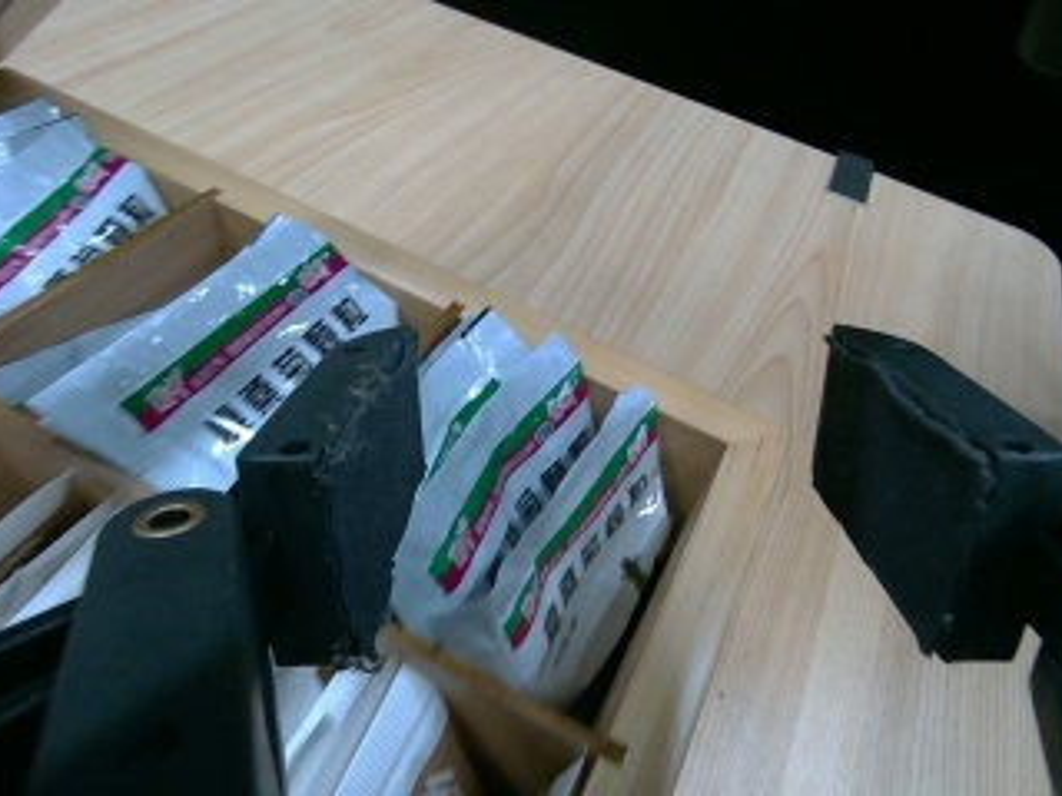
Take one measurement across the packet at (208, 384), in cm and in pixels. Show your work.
Actual span ≈ 6.4 cm
Opposite edges: (107, 458), (359, 274)
Span in the image = √((359 - 107)² + (458 - 274)²) = 312 px
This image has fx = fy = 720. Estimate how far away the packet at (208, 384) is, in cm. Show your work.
Distance from the camera = focal length × actual span / span in the image = 720 × 6.4 / 312 = 14.8 cm
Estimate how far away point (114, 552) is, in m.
0.068
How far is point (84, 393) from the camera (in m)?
0.129
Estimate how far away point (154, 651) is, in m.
0.056
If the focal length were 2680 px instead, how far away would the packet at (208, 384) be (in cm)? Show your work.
Distance from the camera = focal length × actual span / span in the image = 2680 × 6.4 / 312 = 55.0 cm
